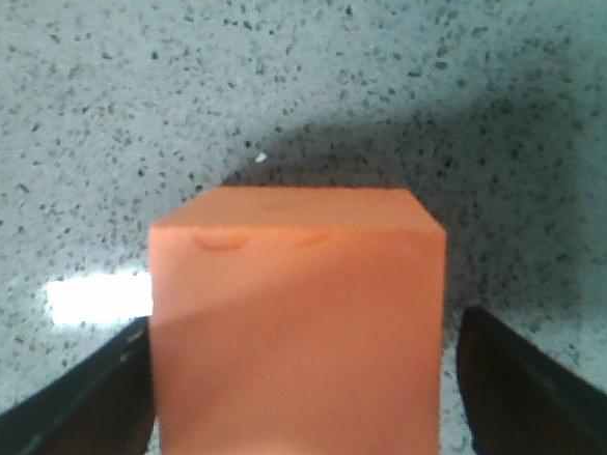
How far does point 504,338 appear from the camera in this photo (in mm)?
99

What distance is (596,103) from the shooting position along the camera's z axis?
0.497ft

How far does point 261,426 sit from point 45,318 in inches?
3.95

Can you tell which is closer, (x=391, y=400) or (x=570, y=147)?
(x=391, y=400)

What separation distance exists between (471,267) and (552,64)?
0.214 feet

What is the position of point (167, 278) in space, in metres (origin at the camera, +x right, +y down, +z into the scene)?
(-0.028, 0.010, 0.105)

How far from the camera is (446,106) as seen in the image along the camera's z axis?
0.154 metres

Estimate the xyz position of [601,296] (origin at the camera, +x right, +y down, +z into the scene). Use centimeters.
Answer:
(9.3, 2.2, 16.2)

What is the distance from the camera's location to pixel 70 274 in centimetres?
16.9

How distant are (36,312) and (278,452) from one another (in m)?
0.106

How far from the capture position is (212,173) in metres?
0.161

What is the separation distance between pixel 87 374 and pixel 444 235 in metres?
0.070

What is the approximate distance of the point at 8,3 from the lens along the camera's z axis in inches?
6.11

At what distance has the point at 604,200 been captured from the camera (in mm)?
156

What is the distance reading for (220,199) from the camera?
13.7 cm

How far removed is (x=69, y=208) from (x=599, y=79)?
0.167 meters

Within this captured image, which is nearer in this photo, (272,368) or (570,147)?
(272,368)

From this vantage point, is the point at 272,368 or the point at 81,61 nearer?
the point at 272,368

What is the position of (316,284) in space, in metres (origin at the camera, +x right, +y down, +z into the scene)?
(0.003, 0.012, 0.104)

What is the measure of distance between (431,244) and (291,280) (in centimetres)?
2.9

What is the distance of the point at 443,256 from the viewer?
0.101m
